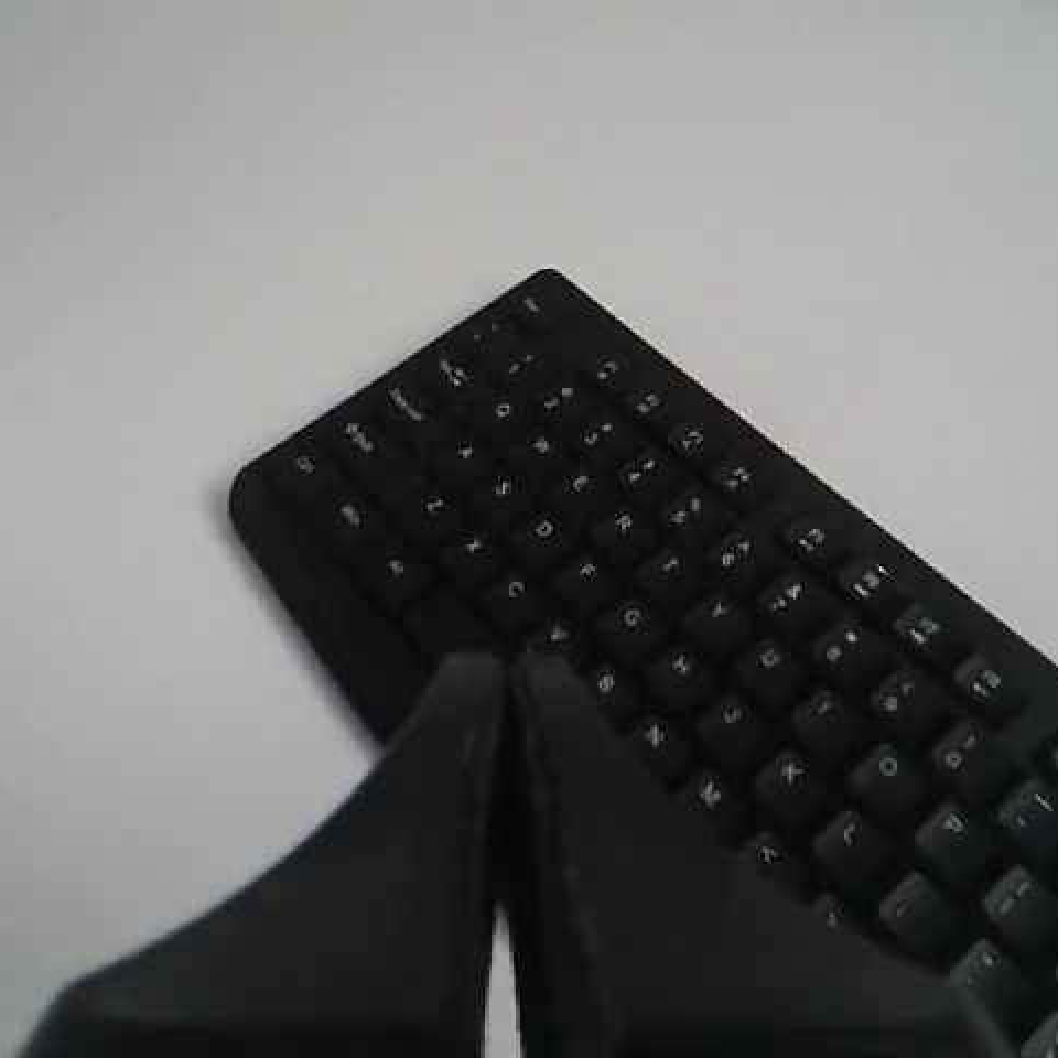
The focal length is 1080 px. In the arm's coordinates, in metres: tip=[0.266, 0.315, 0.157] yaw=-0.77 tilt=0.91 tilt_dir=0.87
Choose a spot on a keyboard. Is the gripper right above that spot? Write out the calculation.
Keyboard: at (532, 486)
Where the gripper would land: (541, 996)
Error right in the image ~ 0.000 m
Error up in the image ~ 0.139 m
Image right, in the arm's axes = (cos(yaw), sin(yaw)) = (cos(-0.77), sin(-0.77)) = (0.718, -0.696)
Image up, in the arm's axes = (-sin(yaw), cos(yaw)) = (0.696, 0.718)
Move = error right * image right + error up * image up = 0.000 * (0.718, -0.696) + 0.139 * (0.696, 0.718) = (0.097, 0.100) m
Goal = tip + move = (0.266, 0.315) + (0.097, 0.100) = (0.363, 0.415) m
Length of the move = sqrt(0.097**2 + 0.100**2) = 0.139 m
Lined up (within 0.02 m)? 0.139 >= 0.02, so no
